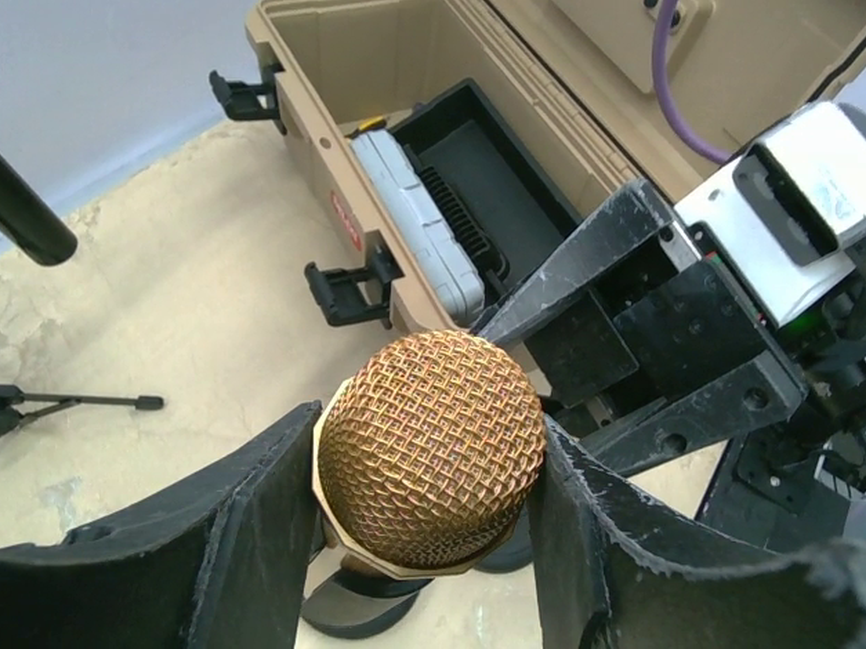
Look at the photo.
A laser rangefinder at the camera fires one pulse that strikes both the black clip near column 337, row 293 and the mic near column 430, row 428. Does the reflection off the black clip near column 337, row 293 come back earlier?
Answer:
no
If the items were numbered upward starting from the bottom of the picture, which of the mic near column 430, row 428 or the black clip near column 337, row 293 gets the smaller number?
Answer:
the mic
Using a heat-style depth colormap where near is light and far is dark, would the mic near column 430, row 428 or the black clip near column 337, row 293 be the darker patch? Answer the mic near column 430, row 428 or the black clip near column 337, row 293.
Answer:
the black clip
